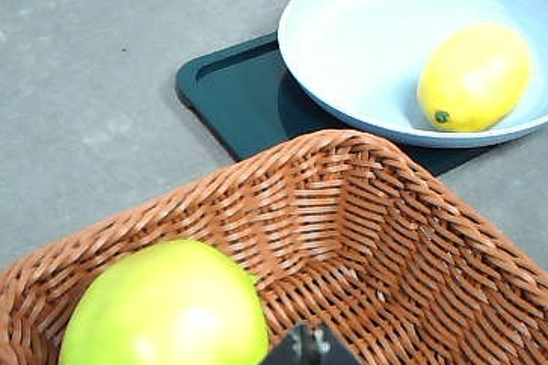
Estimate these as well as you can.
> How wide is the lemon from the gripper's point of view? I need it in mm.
About 74mm, judging by the image.
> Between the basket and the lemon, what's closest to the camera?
the basket
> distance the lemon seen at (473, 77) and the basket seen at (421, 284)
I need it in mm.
Close to 139mm.
